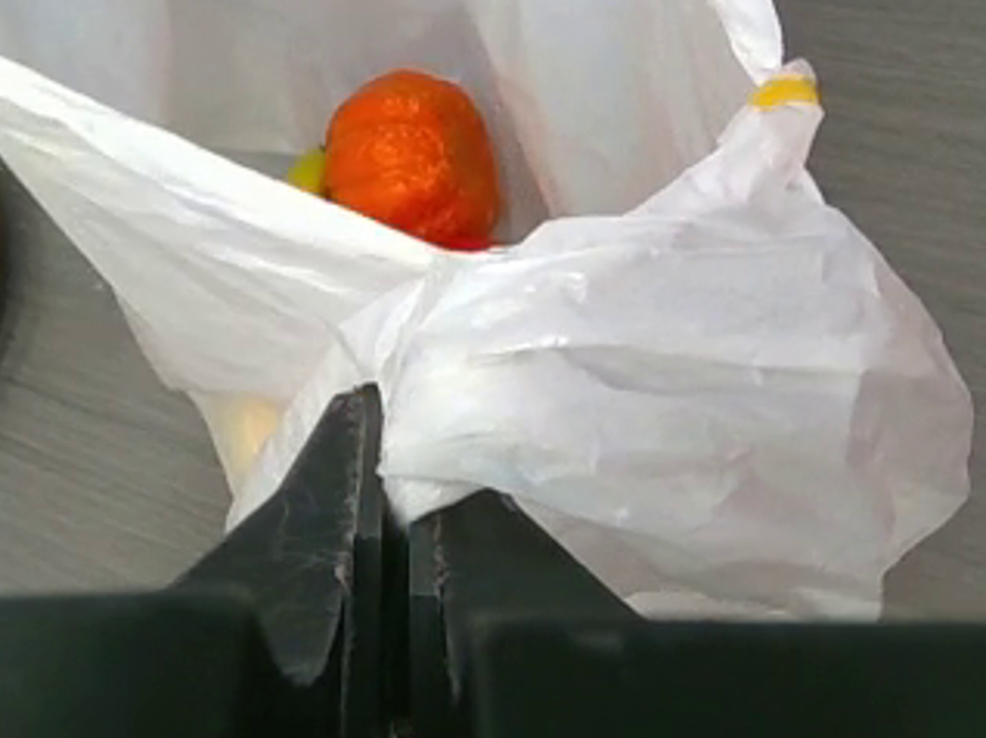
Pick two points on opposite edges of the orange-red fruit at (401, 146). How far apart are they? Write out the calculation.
True size ≈ 6.9 cm
Edges: (332, 119), (499, 186)
Apparent size = √((499 − 332)² + (186 − 119)²) = 180 px
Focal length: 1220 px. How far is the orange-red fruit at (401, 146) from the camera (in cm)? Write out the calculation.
Depth = focal length × true size ÷ apparent size = 1220 × 6.9 ÷ 180 = 46.8 cm
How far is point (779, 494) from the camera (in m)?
0.129
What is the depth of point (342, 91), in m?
0.447
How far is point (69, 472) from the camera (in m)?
0.536
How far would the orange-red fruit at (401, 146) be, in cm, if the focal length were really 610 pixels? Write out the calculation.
Depth = focal length × true size ÷ apparent size = 610 × 6.9 ÷ 180 = 23.4 cm
